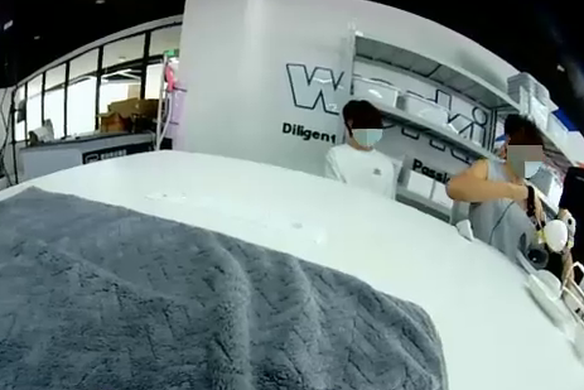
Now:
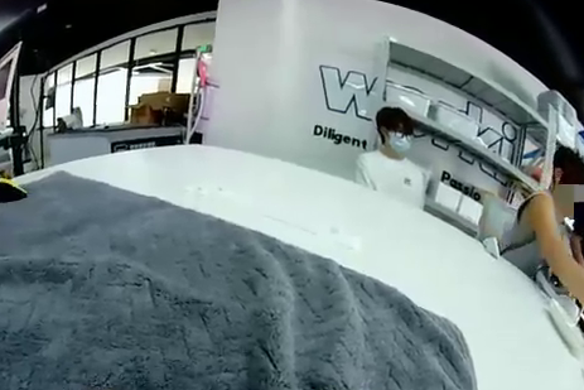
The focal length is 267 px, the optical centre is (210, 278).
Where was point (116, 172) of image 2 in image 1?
[85, 183]
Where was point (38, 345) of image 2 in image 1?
[20, 352]
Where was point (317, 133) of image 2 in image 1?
[286, 130]
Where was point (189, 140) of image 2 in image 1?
[160, 146]
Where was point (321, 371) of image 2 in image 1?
[274, 359]
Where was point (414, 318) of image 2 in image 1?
[375, 304]
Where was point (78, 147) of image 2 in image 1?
[50, 159]
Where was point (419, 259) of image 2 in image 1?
[385, 247]
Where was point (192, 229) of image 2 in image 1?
[156, 235]
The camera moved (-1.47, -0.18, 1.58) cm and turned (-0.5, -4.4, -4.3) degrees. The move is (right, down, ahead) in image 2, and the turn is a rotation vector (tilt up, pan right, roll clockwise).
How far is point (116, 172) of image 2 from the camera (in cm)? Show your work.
In image 1: (85, 183)
Lens distortion: too large to triangulate
Depth by eye ≈ 52.4 cm
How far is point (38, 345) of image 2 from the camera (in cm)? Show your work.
In image 1: (20, 352)
Lens distortion: too large to triangulate
Depth by eye ≈ 13.3 cm
